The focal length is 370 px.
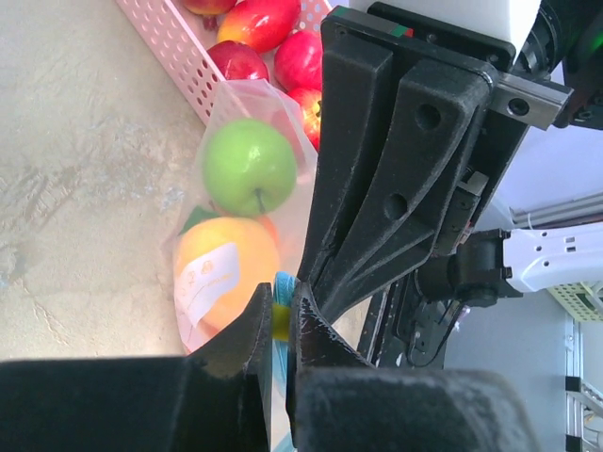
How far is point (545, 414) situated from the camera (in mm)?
677

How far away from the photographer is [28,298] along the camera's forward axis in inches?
11.18

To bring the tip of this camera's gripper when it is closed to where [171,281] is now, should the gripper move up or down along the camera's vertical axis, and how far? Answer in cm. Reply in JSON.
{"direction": "down", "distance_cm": 2.5}

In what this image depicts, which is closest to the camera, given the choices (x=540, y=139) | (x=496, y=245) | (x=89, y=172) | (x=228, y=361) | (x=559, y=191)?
(x=228, y=361)

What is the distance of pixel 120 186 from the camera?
342 mm

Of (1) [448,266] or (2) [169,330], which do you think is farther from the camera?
(1) [448,266]

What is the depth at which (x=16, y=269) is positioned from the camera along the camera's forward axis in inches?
11.16

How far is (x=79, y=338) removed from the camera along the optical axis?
29.7cm

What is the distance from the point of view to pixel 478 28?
10.6 cm

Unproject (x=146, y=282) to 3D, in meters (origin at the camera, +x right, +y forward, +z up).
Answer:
(-0.147, 0.337, -0.050)

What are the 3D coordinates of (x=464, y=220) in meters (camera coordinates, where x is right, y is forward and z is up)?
(0.066, 0.152, 0.004)

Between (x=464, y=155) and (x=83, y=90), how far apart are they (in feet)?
1.178

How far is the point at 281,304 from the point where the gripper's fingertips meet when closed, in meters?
0.024

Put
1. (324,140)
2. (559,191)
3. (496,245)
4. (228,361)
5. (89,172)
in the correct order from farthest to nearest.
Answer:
(559,191), (496,245), (89,172), (324,140), (228,361)

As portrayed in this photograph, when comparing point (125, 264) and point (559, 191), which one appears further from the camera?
point (559, 191)

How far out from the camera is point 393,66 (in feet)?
0.364

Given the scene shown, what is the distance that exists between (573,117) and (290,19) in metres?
0.363

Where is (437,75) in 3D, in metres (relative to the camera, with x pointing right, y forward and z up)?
(0.036, 0.099, 0.042)

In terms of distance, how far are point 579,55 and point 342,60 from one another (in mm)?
135

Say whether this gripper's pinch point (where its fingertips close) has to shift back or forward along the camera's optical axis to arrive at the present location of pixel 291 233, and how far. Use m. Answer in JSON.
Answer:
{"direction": "forward", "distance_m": 0.135}

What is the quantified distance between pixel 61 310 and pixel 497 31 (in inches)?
13.39

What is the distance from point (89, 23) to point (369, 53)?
0.373 meters

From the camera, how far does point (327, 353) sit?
80 millimetres

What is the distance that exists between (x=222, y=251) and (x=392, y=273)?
0.130 m

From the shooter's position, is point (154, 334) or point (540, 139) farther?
point (540, 139)

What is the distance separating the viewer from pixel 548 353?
2.425 ft

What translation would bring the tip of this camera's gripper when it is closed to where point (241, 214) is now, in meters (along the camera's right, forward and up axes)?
(-0.043, 0.140, 0.037)
